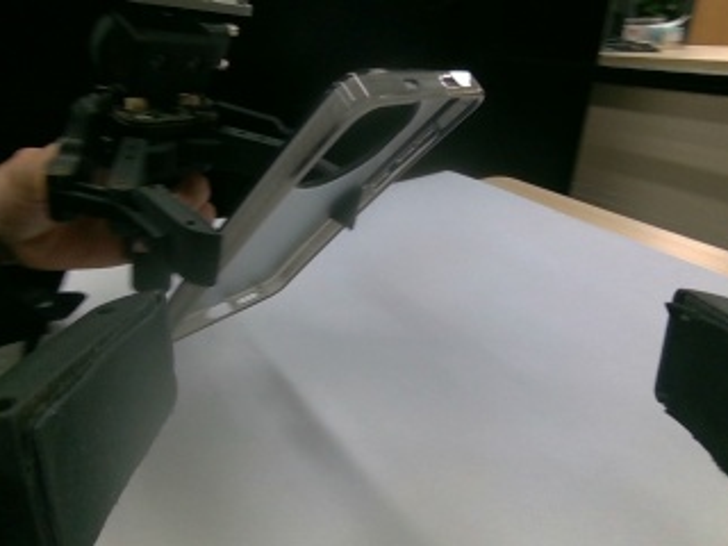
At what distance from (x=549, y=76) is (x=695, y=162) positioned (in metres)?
0.492

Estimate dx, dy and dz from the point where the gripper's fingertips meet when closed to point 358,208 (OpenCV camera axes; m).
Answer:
(-0.013, -0.037, 0.120)

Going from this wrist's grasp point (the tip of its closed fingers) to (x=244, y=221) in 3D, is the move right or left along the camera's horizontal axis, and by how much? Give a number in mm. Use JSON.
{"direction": "left", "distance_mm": 49}

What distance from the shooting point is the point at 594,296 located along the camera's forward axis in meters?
0.385

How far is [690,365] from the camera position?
0.247ft

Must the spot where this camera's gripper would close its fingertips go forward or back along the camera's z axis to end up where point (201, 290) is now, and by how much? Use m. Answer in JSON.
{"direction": "forward", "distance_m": 0.093}

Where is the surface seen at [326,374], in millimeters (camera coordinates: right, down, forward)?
(-24, 65, 317)

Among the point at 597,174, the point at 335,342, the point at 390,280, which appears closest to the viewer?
the point at 335,342

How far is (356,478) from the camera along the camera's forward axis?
24.5cm

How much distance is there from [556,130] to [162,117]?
133.7 cm

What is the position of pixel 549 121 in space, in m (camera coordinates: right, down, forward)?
(0.519, -0.423, 1.371)

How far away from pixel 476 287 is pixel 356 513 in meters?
0.226

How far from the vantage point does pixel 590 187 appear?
170.1 centimetres

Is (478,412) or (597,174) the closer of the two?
(478,412)

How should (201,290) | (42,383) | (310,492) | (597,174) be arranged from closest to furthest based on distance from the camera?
(42,383)
(201,290)
(310,492)
(597,174)

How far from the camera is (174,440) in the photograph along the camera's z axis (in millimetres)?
272

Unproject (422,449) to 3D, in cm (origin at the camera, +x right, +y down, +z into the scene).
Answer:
(3.0, 9.3, 25.9)

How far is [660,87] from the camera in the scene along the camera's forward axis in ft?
3.574

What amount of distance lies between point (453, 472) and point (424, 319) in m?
0.140

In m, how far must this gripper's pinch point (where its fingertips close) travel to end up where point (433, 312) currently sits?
0.269

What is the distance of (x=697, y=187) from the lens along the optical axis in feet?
4.577

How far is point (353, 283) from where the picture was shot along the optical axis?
424 mm

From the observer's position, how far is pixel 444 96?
0.521ft

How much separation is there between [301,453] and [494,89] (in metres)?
1.465

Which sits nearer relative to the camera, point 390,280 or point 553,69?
point 390,280

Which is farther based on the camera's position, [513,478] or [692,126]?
[692,126]

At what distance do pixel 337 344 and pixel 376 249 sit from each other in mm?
159
